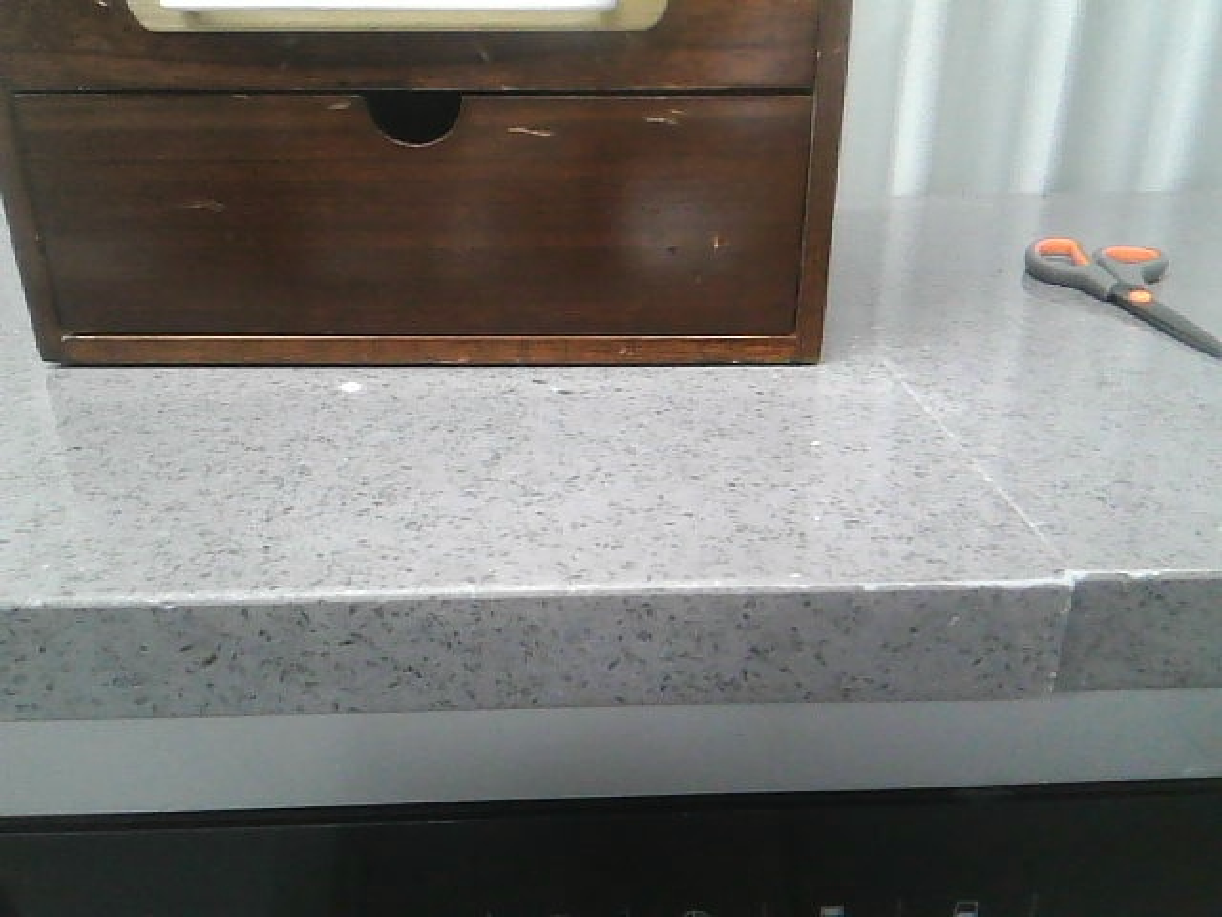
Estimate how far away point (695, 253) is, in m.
0.40
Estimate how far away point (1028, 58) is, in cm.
84.6
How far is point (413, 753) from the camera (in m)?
0.30
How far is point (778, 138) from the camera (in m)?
0.38
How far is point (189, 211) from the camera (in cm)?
39.7
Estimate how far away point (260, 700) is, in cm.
26.7
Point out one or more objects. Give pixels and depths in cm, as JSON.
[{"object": "lower wooden drawer", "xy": [153, 216], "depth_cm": 39.7}]
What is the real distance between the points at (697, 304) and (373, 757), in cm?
22.7
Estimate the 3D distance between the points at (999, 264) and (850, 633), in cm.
75.1
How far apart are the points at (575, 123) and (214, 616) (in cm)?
23.8
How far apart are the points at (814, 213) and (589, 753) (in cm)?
23.6
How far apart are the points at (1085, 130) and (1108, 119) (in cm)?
2.2
